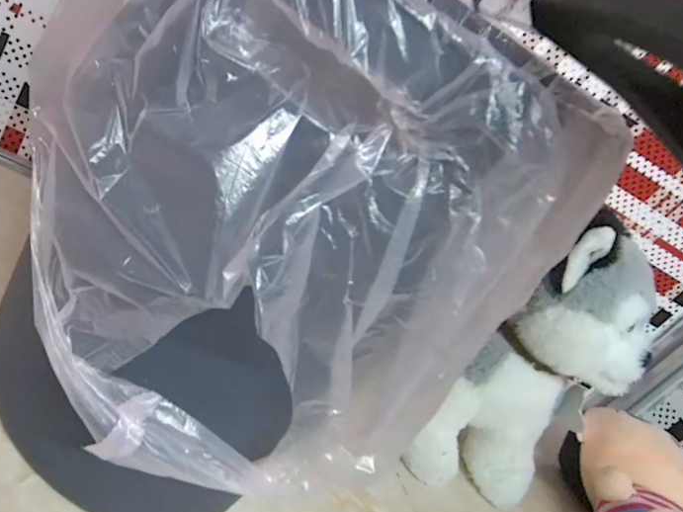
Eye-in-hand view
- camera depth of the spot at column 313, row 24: 218 mm
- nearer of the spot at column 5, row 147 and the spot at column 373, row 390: the spot at column 373, row 390
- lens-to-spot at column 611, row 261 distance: 555 mm
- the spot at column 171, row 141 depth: 228 mm
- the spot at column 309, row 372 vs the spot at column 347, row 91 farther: the spot at column 309, row 372
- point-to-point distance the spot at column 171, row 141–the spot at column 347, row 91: 61 mm
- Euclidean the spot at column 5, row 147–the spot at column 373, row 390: 453 mm
